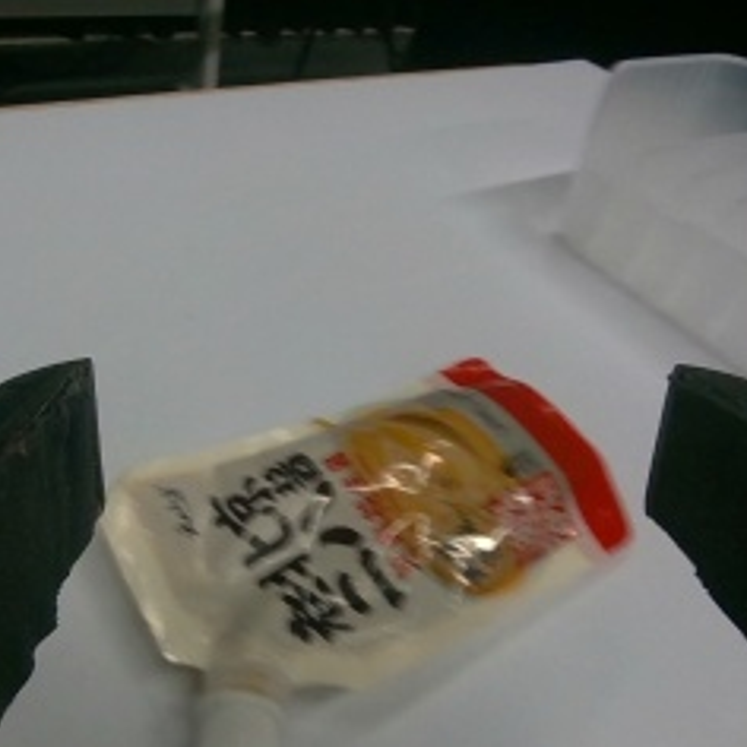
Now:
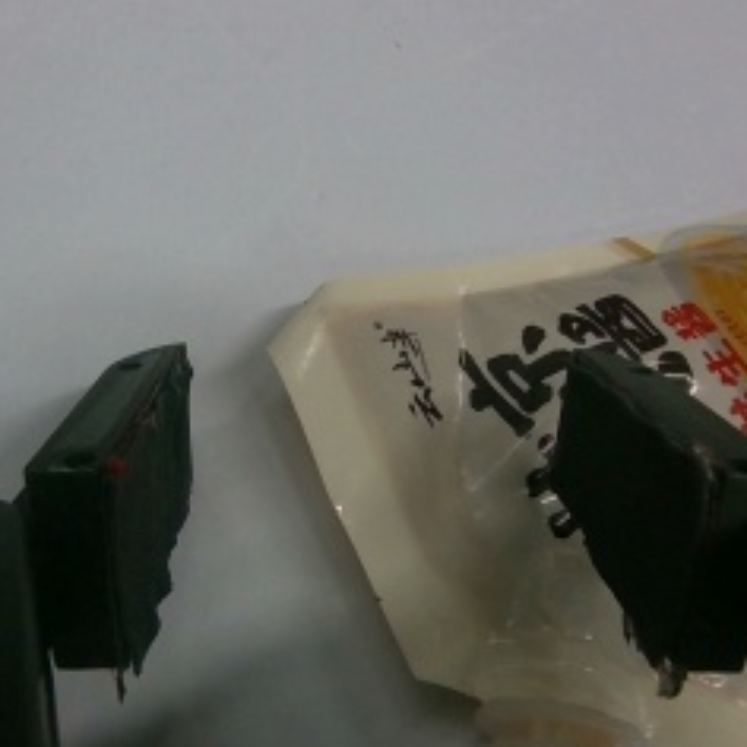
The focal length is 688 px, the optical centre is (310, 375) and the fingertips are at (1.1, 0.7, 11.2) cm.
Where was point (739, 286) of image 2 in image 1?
[369, 438]
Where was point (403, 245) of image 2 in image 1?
[180, 434]
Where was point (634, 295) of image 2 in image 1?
[309, 452]
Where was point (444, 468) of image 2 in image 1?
[196, 561]
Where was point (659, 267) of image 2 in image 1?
[328, 433]
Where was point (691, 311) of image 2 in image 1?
[339, 456]
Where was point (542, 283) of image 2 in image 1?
[257, 447]
